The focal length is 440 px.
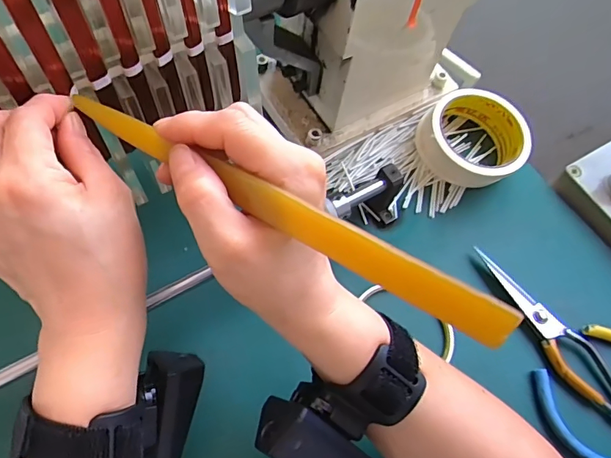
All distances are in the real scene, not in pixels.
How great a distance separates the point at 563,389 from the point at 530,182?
0.629 ft

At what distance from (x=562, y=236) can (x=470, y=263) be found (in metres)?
0.102

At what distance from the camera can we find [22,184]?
0.565 ft

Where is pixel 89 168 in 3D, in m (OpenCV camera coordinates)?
(-0.106, -0.029, 0.212)

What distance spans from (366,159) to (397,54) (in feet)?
0.310

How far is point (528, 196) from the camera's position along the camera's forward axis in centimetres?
44.4

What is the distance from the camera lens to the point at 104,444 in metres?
0.195

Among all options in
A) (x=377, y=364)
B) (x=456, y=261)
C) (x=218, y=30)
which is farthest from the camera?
(x=456, y=261)

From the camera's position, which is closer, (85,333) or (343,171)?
(85,333)

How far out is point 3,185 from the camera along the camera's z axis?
171 mm

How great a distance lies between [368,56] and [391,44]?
2.1 centimetres

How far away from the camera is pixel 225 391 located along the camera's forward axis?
337mm

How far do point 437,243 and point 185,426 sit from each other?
268mm

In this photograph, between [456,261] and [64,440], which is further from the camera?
[456,261]

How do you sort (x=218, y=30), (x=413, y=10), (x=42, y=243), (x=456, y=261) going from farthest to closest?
(x=456, y=261)
(x=413, y=10)
(x=218, y=30)
(x=42, y=243)

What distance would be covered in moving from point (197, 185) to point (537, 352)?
1.089ft

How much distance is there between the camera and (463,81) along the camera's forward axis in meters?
0.622

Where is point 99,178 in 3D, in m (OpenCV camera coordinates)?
(-0.101, -0.025, 0.211)

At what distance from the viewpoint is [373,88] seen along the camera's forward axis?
39.9 centimetres

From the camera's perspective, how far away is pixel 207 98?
27.9 centimetres

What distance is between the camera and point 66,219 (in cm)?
18.2

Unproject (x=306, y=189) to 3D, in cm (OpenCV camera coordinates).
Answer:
(0.0, -1.6, 18.2)
